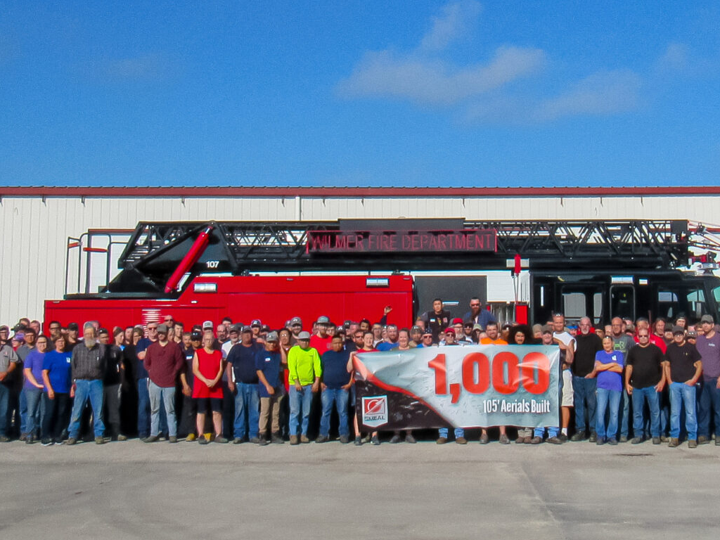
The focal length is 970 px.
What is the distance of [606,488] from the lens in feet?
29.9

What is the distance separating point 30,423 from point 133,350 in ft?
5.50

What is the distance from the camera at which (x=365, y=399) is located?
13.6 m

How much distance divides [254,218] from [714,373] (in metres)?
15.0

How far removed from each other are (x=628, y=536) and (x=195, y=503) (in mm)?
3877

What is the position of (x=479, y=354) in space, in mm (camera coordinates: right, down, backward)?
(1655, 1172, -13361)

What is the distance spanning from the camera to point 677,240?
1765 cm

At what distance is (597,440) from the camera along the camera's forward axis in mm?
12814

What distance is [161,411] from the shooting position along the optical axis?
1412cm

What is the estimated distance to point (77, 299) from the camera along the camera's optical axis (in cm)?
1834

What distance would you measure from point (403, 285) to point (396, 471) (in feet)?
24.8

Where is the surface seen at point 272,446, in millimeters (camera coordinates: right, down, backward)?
(-1152, 2365, -13292)

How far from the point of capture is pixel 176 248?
19183mm

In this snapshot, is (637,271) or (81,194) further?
(81,194)

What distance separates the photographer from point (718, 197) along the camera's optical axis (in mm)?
24349

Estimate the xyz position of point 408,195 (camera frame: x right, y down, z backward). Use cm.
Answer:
(128, -191, -2504)

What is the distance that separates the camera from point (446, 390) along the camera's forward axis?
13430mm

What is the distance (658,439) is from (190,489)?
6532 millimetres

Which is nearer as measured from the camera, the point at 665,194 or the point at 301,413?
the point at 301,413

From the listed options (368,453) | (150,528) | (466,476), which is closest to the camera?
(150,528)

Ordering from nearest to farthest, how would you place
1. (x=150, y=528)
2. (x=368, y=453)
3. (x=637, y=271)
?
(x=150, y=528), (x=368, y=453), (x=637, y=271)

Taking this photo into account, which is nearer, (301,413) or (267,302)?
(301,413)

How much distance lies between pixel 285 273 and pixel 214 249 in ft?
4.65
